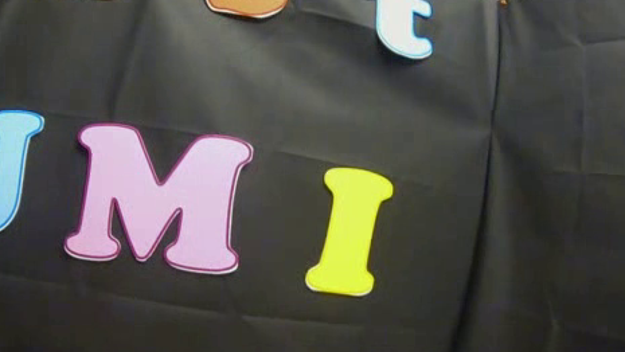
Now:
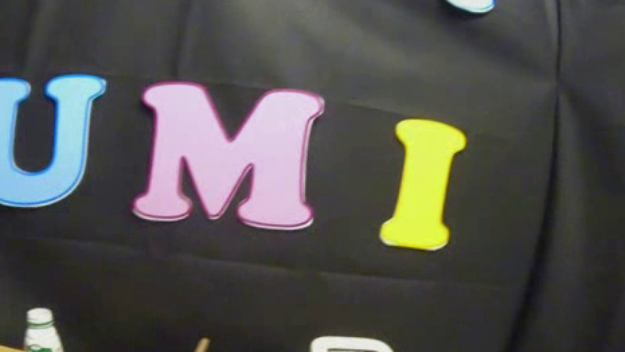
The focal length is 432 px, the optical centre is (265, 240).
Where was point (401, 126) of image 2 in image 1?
[329, 175]
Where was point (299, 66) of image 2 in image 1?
[232, 111]
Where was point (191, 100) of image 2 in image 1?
[125, 142]
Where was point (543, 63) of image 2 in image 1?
[478, 109]
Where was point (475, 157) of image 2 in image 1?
[402, 205]
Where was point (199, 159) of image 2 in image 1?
[129, 201]
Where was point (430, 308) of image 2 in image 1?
[354, 351]
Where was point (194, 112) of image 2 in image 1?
[127, 154]
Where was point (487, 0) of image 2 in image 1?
[425, 46]
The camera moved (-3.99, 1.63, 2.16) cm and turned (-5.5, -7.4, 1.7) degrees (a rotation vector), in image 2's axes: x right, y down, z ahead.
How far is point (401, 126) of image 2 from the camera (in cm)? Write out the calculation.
Same point in image 1: (329, 175)
Lens distortion: too large to triangulate
Depth by eye ~ 88.4 cm
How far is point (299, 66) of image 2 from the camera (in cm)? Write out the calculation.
Same point in image 1: (232, 111)
Lens distortion: too large to triangulate
Depth by eye ~ 85.6 cm
